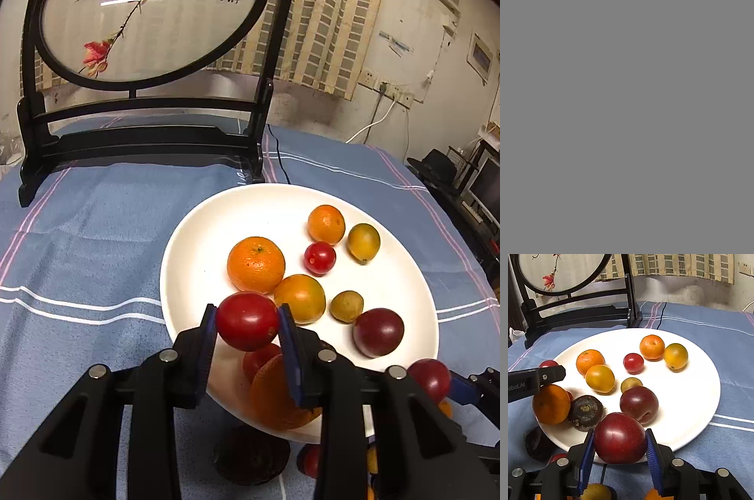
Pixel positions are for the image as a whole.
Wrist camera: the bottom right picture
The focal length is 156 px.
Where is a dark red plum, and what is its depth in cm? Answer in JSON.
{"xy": [620, 438], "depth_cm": 9.6}
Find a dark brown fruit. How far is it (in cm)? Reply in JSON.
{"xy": [585, 412], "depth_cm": 17.0}
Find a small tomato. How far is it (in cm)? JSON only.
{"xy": [633, 363], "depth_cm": 22.2}
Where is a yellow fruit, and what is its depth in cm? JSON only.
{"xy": [595, 496], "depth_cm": 11.2}
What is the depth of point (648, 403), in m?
0.150
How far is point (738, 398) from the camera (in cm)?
17.7
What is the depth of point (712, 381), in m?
0.171
